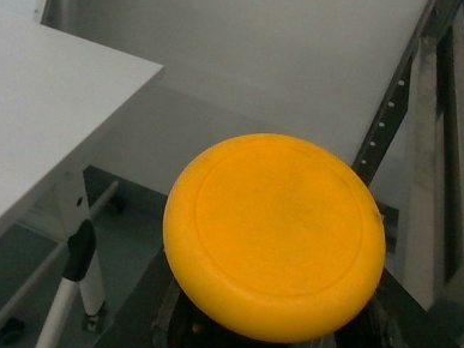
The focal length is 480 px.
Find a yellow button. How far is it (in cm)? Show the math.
Pixel: (275, 244)
Edges: (173, 187), (374, 288)
Size in the image = sqrt((374 - 173)**2 + (288 - 187)**2) = 225 px
Physical size ~ 3.5 cm
Distance from the camera = focal length * physical size / size in the image = 480 * 3.5 / 225 = 7.5 cm
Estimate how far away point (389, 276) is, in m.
0.08
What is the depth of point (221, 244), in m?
0.07
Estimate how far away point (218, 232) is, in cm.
7.4
